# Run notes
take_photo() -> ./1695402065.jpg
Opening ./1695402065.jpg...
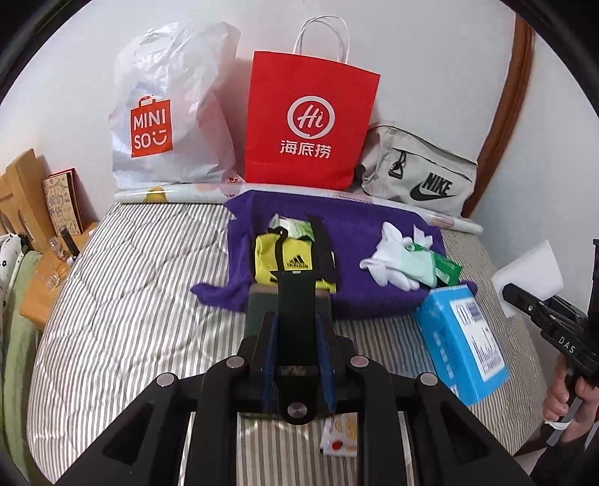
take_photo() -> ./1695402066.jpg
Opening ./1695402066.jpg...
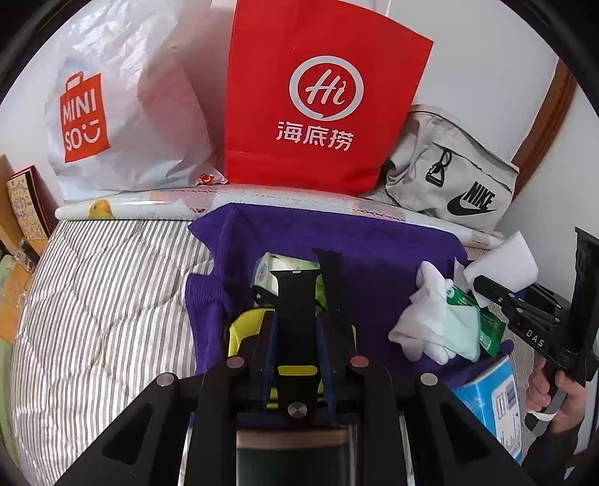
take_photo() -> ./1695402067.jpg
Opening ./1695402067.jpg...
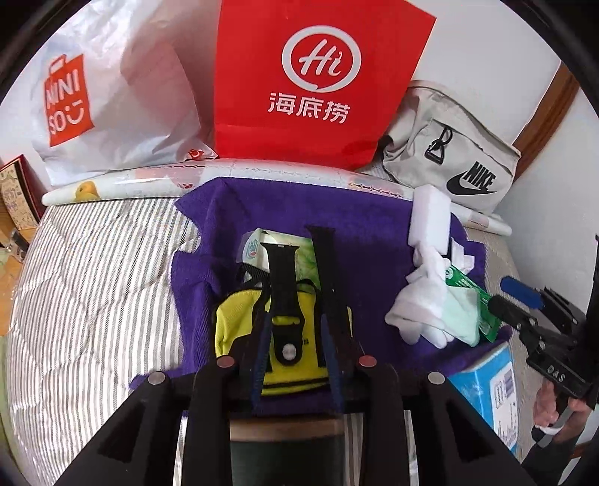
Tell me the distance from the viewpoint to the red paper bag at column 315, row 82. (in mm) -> 198 millimetres.
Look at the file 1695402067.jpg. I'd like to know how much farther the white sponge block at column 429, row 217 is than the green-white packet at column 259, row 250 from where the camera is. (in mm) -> 51 millimetres.
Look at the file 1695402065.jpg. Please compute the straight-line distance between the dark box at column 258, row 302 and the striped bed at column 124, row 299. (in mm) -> 190 millimetres.
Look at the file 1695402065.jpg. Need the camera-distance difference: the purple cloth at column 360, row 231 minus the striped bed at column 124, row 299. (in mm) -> 158 millimetres.
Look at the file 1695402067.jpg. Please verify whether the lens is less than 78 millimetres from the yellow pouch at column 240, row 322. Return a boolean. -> False
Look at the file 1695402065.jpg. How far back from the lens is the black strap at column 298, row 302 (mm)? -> 124 millimetres.
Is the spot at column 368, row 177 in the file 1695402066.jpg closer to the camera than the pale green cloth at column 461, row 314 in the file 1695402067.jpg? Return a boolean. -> False
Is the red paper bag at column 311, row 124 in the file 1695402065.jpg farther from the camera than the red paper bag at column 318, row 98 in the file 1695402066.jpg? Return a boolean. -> True
